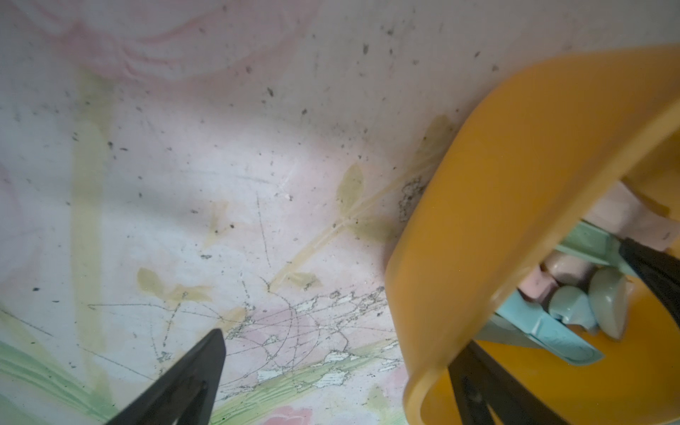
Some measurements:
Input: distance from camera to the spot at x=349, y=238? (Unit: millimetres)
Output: About 129 mm from the camera.
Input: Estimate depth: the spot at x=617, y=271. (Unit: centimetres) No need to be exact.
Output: 14 cm.
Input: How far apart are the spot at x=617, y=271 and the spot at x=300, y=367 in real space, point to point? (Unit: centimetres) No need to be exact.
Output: About 21 cm.
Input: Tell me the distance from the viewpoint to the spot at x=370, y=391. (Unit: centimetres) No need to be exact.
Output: Roughly 22 cm from the viewpoint.
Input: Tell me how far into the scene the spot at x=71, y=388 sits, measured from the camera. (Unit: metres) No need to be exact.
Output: Maybe 0.16 m.
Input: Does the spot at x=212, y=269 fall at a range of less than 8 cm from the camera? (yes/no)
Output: no
